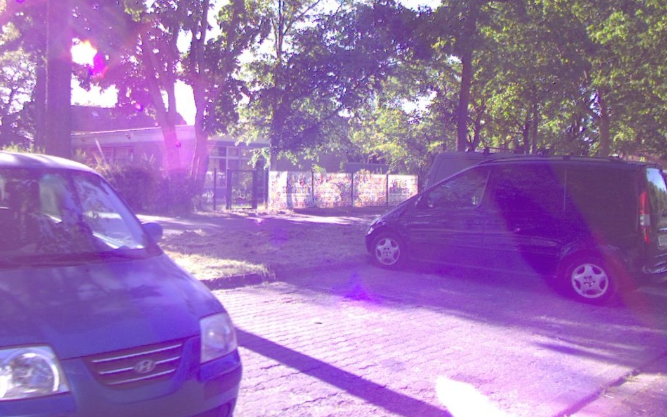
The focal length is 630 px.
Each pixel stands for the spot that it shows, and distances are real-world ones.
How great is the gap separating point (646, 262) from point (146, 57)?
17259 millimetres

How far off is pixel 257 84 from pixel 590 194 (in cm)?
1769

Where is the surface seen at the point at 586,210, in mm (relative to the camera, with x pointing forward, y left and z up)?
(8715, -3138, -5)

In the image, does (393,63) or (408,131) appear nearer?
(393,63)

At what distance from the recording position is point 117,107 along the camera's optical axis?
2149cm

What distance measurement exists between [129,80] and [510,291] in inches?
698

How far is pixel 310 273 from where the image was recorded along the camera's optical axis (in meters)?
9.21

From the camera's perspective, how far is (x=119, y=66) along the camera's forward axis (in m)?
21.1

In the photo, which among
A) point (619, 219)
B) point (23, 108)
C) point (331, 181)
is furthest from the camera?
point (23, 108)

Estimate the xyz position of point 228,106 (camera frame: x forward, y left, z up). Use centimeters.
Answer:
(2326, 395, 367)

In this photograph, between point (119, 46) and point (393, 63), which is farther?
point (393, 63)

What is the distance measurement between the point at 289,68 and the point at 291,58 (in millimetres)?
1303

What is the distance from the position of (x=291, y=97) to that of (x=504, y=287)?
16.7 meters

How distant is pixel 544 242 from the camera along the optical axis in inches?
353

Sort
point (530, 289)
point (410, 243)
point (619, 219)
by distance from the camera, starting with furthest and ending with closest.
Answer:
point (410, 243), point (530, 289), point (619, 219)

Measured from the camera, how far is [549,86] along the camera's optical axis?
132 feet

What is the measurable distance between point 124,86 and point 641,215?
61.0ft

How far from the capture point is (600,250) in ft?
28.9

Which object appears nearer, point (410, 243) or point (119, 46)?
point (410, 243)

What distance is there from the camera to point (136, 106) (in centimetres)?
2349

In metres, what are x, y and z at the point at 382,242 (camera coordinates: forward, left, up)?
(10.39, -0.74, -0.52)

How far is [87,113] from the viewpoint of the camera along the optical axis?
64522 mm

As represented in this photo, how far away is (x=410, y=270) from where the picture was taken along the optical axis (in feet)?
33.0
